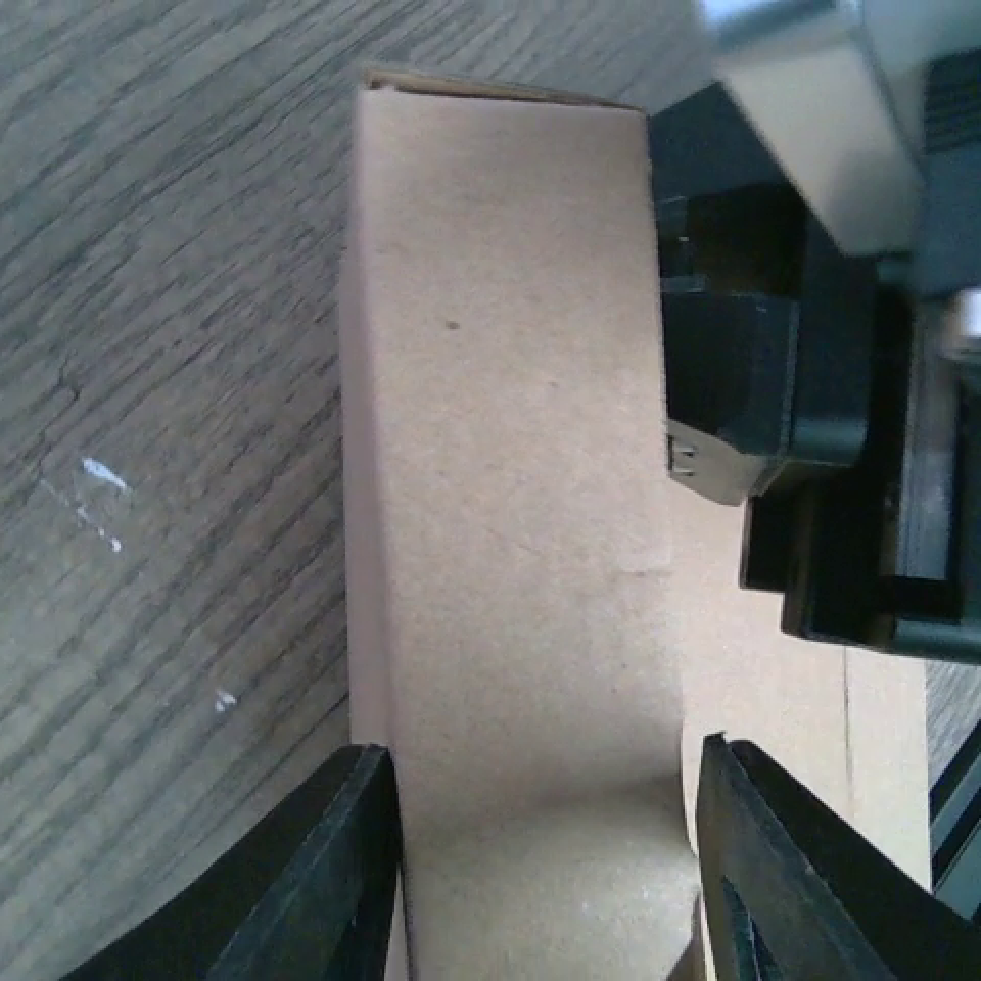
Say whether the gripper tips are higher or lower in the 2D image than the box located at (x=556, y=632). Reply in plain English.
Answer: In the 2D image, the gripper tips appear lower than the box located at (x=556, y=632).
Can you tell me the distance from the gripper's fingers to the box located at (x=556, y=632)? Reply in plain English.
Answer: Measured from the fingertips, the box located at (x=556, y=632) is 0.029 metres away.
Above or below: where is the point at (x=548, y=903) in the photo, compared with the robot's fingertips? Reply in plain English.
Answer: The point at (x=548, y=903) appears below the robot's fingertips in the photo.
